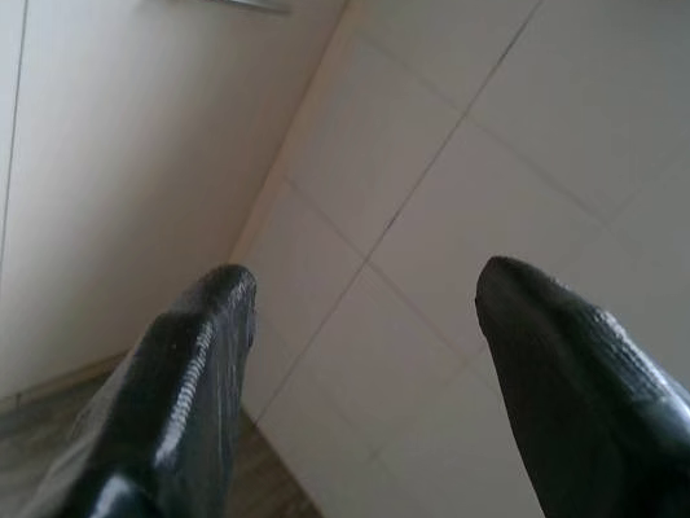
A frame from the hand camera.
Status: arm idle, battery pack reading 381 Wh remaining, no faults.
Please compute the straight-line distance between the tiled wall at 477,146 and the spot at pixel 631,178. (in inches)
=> Approx. 6.3in.
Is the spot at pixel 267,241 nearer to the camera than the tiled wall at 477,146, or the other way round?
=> The tiled wall at 477,146.
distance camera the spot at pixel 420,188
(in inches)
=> Approx. 26.2in.
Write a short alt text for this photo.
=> Black gripper fingers facing pale tiles
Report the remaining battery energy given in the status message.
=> 381 Wh
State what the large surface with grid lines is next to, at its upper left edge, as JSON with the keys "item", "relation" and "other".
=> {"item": "tiled surface", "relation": "next to", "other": "plain pale panel"}
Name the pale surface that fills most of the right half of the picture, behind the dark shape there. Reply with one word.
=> wall
